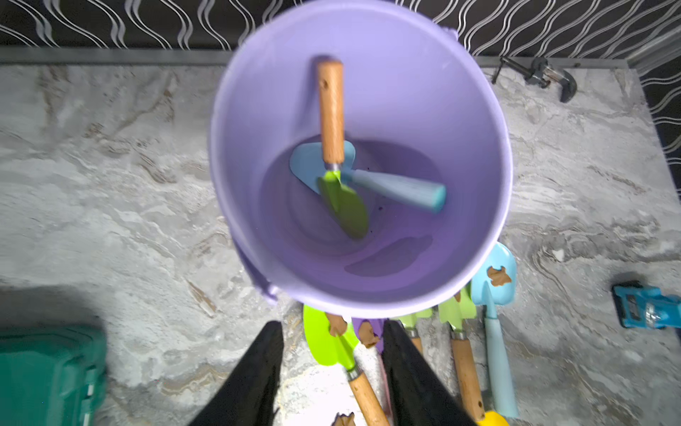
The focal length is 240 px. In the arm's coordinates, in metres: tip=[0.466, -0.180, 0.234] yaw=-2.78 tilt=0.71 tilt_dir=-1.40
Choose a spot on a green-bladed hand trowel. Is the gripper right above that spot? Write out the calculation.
Green-bladed hand trowel: pixel (332, 349)
Where the gripper would land: (324, 313)
Gap right in the picture: about 0.031 m
Gap up in the picture: about -0.074 m
Picture right, in the arm's axes = (cos(yaw), sin(yaw)) = (cos(-2.78), sin(-2.78)) = (-0.935, -0.354)
Picture up, in the arm's axes = (-sin(yaw), cos(yaw)) = (0.354, -0.935)
Move = gap right * picture right + gap up * picture up = 0.031 * (-0.935, -0.354) + (-0.074) * (0.354, -0.935) = (-0.055, 0.058) m
Target = tip + move = (0.466, -0.180) + (-0.055, 0.058) = (0.411, -0.122) m
Distance to move = sqrt((-0.055)^2 + 0.058^2) = 0.080 m
Lined up (within 0.02 m)? 0.080 >= 0.02, so no
